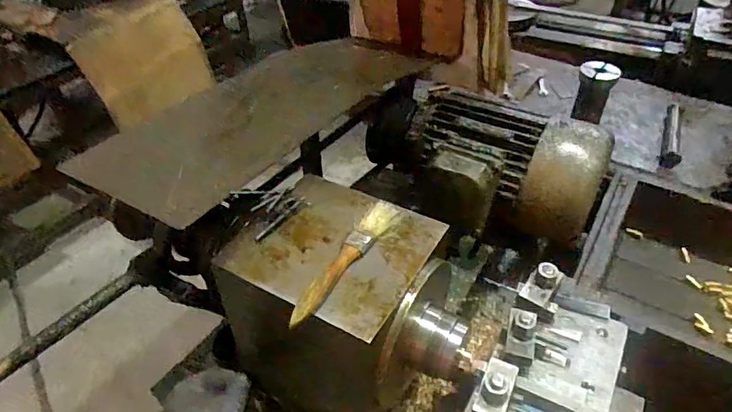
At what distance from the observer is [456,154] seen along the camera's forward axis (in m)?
0.66

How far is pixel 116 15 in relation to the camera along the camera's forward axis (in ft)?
5.68

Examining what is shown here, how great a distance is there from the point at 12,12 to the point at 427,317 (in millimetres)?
1998

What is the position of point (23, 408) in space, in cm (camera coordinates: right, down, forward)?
(-86.5, 51.1, 124.3)

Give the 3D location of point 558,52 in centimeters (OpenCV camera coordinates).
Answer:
(46.7, -37.2, 119.2)

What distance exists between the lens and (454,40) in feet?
2.75

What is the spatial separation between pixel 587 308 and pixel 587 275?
0.13 meters

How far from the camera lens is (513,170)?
0.67 metres

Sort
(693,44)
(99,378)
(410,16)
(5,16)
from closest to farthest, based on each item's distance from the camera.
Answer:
(410,16)
(693,44)
(99,378)
(5,16)

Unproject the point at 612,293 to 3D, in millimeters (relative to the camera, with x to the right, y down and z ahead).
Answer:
(363, 129, 726)

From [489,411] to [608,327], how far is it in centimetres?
18.5

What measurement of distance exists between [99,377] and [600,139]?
1432mm

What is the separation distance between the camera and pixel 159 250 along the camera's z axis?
559 mm

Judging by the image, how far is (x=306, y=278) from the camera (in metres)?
0.43

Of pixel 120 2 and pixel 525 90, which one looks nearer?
pixel 525 90

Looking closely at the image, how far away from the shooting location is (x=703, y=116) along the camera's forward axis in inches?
37.01

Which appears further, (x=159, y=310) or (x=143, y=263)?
(x=159, y=310)

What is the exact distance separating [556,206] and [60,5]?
71.95 inches

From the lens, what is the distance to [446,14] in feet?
2.61

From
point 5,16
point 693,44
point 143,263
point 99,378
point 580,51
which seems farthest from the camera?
point 5,16

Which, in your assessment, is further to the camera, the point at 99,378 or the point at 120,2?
the point at 120,2

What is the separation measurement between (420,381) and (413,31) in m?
0.60

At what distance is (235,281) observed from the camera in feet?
1.57
